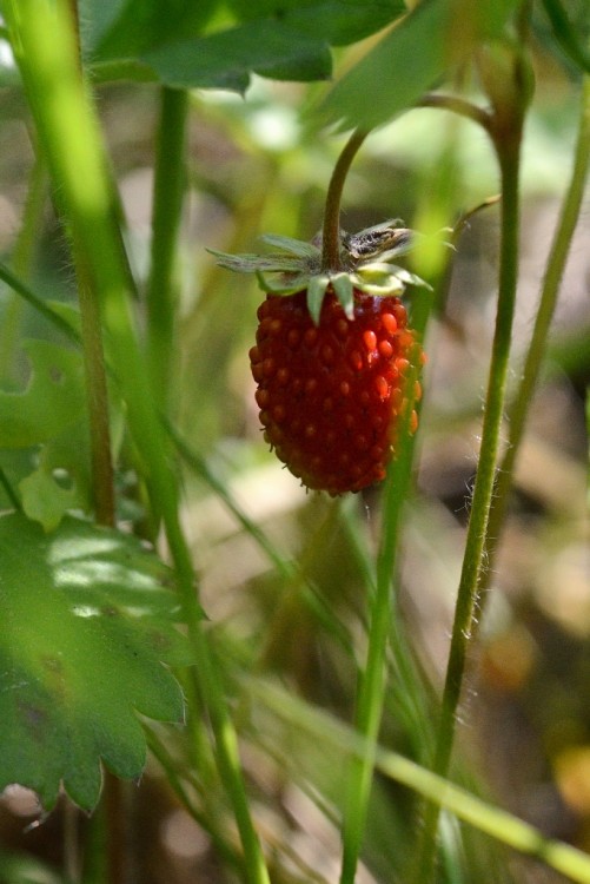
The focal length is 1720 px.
**Depth-wise, the green leaf at pixel (238, 55) or the point at (265, 587): which comes first?**
the green leaf at pixel (238, 55)

**Distance of the point at (117, 547) from the lens?**
124 millimetres

**depth from camera for the wild strawberry at pixel (333, 358)**
115 millimetres

**How far is the green leaf at pixel (238, 55) located from the thin green stalk at pixel (166, 239)?**
26 millimetres

**Distance of the thin green stalk at pixel (166, 239) from the lens?**
150 millimetres

**Give me the range from the camera to the drooping berry stalk at pixel (335, 205).**
118 millimetres

**what is distance between the drooping berry stalk at pixel (335, 205) and the strawberry calyx at pixel (342, 278)**
6 millimetres

